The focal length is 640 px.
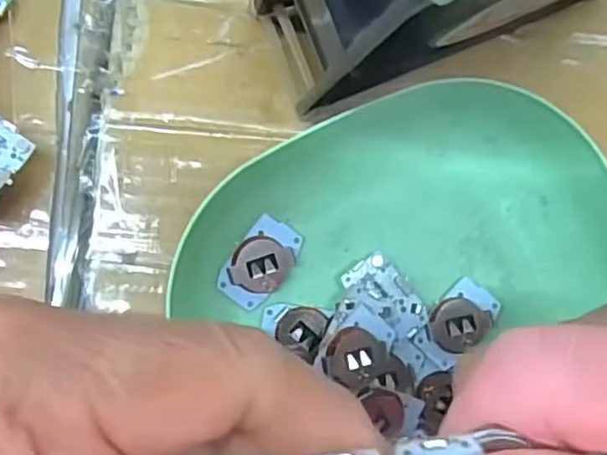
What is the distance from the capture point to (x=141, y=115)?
0.686 feet

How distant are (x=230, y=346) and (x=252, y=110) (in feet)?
0.394

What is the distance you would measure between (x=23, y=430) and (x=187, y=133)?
0.445 ft

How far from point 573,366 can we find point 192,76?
0.149 metres

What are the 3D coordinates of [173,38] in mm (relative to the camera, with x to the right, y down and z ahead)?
(-43, -62, 212)

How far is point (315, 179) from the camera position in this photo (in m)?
0.215

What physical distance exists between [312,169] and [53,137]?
8.4cm

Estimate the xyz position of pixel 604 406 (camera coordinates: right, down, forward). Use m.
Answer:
(0.052, 0.031, 0.114)

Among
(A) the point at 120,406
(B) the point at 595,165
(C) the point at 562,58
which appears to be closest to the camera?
(A) the point at 120,406

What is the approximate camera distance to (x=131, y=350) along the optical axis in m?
0.104

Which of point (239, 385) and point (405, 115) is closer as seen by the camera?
point (239, 385)

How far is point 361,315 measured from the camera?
204mm

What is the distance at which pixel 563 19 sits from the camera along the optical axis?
238mm

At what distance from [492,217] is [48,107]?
0.493 ft

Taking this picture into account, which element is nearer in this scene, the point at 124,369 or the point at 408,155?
the point at 124,369

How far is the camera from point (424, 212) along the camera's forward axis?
22.1 centimetres

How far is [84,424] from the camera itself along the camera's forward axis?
0.316 ft

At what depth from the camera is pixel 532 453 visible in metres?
0.121

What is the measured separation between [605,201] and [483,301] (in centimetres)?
4.8

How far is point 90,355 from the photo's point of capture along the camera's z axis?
3.91 inches

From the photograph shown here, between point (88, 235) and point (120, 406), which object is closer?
point (120, 406)

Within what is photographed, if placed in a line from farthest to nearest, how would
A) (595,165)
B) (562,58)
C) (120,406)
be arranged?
(562,58), (595,165), (120,406)

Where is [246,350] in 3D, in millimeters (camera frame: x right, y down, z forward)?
(-10, 22, 115)
